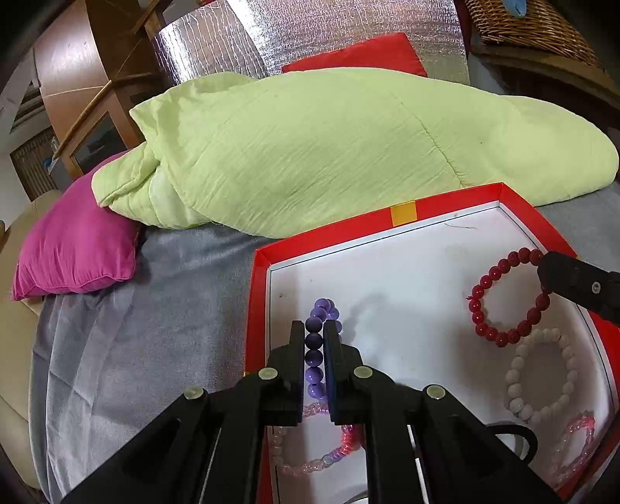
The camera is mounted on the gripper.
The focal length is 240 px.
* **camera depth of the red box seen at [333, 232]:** 20.7 cm
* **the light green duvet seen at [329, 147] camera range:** 18.9 cm
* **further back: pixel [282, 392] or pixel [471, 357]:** Pixel [471, 357]
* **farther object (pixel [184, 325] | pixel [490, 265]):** Pixel [184, 325]
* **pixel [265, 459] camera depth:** 10.9 cm
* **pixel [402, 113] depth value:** 17.2 cm
